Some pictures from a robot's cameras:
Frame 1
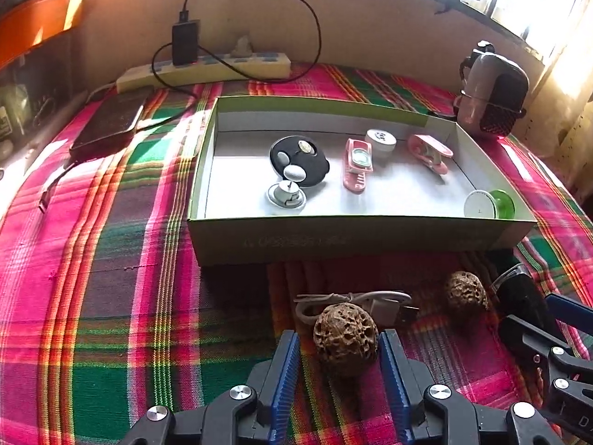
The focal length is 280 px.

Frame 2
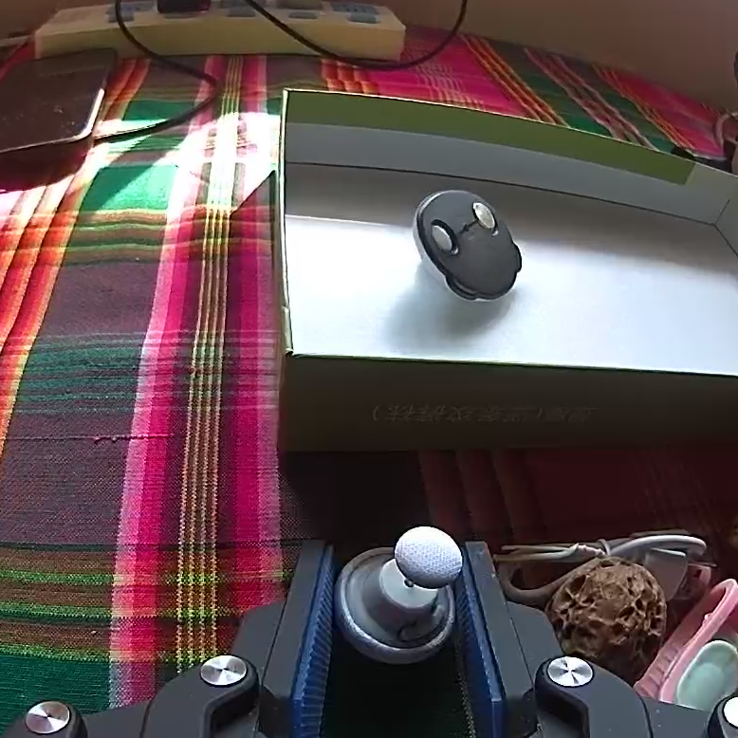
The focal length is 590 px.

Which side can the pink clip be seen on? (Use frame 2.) Right.
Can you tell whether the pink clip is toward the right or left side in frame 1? Right.
